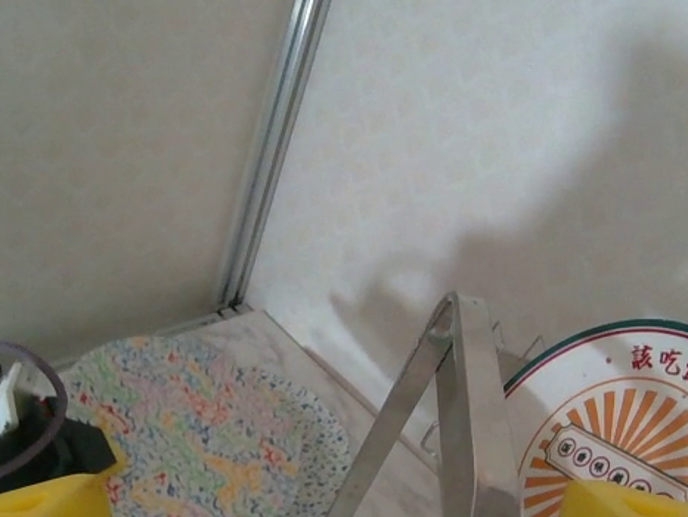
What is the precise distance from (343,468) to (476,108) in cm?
45.0

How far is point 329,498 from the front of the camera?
660 millimetres

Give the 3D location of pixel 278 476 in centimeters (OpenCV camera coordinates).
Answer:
(-7.6, 25.2, 66.1)

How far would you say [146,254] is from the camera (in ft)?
2.683

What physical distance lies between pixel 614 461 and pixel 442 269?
42.8 centimetres

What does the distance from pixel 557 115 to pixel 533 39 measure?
79mm

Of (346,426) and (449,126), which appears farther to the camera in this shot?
(346,426)

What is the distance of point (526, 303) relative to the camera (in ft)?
2.082

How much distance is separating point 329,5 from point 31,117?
38.7 centimetres

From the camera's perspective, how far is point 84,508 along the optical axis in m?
0.083

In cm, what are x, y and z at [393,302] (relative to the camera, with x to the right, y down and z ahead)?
(6.5, 5.8, 76.4)

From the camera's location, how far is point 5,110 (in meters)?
0.564

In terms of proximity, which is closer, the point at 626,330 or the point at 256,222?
the point at 626,330

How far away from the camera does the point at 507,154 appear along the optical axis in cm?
61.9

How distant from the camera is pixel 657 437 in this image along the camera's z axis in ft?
0.908

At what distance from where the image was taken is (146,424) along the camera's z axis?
0.659 metres

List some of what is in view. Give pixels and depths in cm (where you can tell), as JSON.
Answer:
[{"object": "silver wire dish rack", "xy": [473, 427]}, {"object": "white green-rimmed plate", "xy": [648, 427], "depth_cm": 28.4}]

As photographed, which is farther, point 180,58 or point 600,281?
point 180,58
